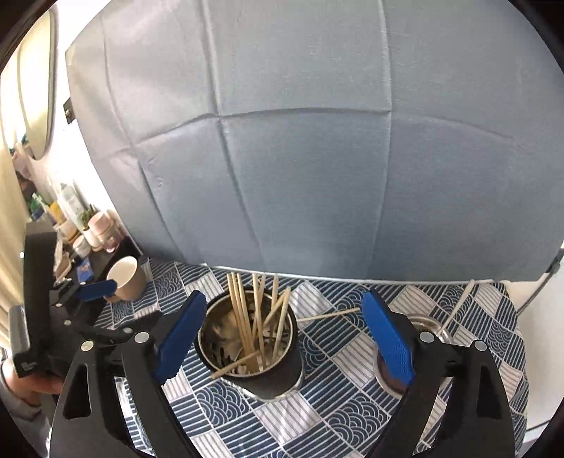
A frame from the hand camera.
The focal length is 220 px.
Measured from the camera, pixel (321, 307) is 37.5 cm away.
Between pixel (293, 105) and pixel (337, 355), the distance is 36.0 cm.
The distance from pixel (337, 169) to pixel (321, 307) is 24.5 cm.
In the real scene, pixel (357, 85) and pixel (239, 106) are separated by 13.9 cm, point to point.
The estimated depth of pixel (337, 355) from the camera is 30.2 cm.
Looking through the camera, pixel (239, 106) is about 22.5 cm away.
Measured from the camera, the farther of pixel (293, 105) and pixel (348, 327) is pixel (348, 327).
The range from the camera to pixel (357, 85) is 18.1 cm.
